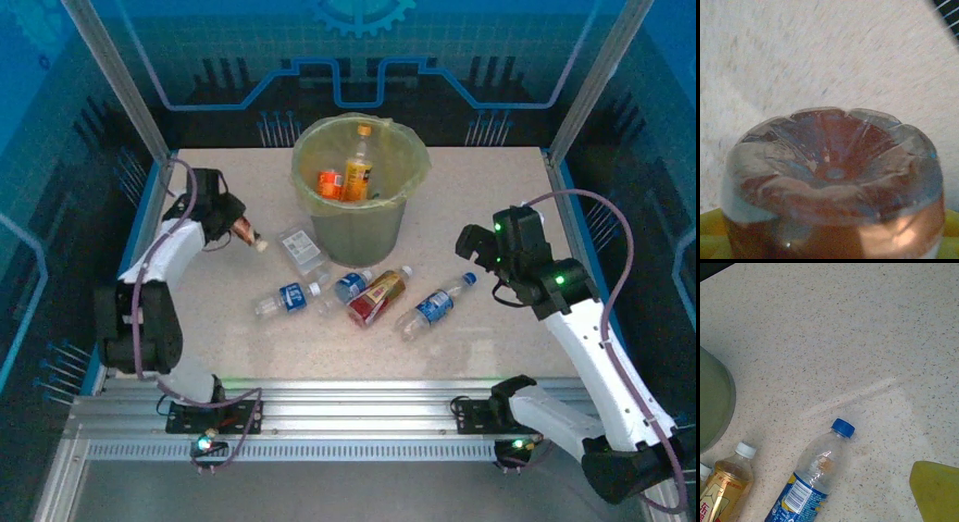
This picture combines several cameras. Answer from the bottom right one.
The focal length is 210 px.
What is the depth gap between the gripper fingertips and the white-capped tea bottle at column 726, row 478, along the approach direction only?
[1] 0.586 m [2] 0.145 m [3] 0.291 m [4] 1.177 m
2
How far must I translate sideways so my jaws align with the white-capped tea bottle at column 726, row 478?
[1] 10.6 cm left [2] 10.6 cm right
1
